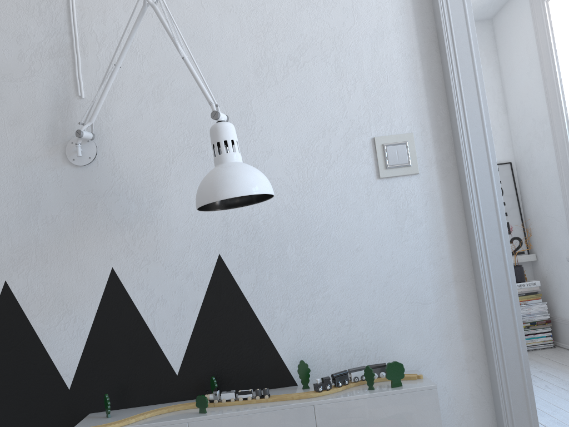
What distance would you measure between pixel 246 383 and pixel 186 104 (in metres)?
0.86

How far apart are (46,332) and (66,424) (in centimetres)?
27

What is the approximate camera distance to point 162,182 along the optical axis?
4.90ft

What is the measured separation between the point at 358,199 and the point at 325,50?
0.48 meters

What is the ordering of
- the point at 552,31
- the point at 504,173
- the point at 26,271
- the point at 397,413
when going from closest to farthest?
the point at 397,413 → the point at 26,271 → the point at 552,31 → the point at 504,173

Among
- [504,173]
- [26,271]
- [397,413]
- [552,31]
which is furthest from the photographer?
[504,173]

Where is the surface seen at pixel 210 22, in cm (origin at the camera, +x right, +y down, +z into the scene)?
(-23, -61, 154)

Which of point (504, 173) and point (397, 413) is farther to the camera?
point (504, 173)

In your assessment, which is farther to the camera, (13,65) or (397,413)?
(13,65)

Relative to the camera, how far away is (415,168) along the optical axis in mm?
1507

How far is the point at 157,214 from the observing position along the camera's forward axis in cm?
148

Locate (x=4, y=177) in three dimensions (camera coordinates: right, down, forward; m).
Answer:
(-0.84, -0.12, 1.48)

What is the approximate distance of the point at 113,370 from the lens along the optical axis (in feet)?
4.74

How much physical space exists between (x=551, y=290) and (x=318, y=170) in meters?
3.42

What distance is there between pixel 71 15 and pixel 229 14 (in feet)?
1.60

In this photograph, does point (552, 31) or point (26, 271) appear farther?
point (552, 31)

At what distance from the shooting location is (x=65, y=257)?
57.7 inches

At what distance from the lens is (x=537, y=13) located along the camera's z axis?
12.4ft

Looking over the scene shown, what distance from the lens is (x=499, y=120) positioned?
4448 millimetres

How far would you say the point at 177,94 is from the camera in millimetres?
1516

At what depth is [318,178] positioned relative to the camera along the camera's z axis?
150 cm

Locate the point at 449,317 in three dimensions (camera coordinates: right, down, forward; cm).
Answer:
(50, 30, 148)

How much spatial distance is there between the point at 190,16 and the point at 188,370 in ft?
3.55
